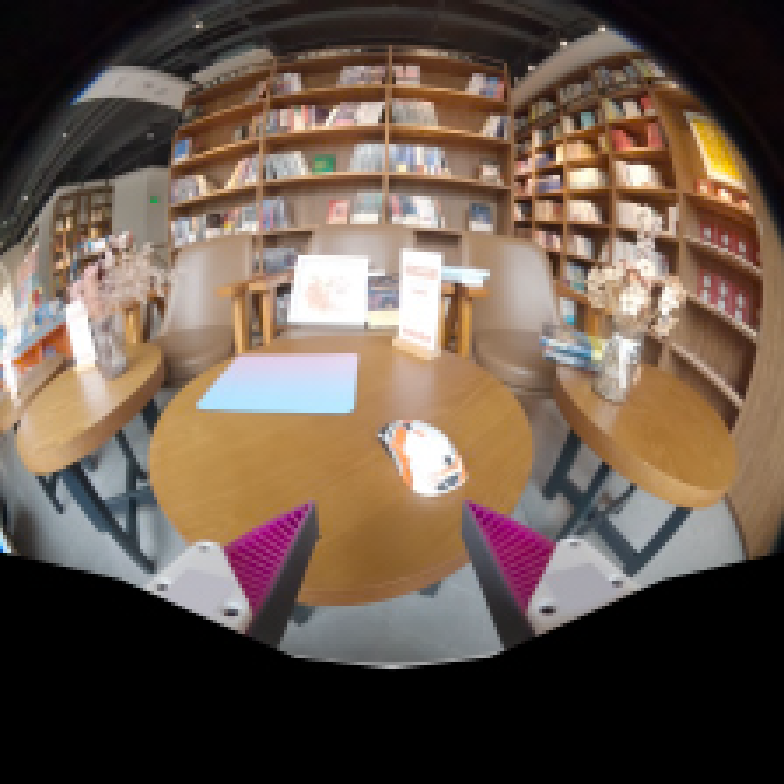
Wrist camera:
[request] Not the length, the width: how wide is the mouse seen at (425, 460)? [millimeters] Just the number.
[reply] 66
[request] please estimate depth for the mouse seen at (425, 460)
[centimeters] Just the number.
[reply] 31.7
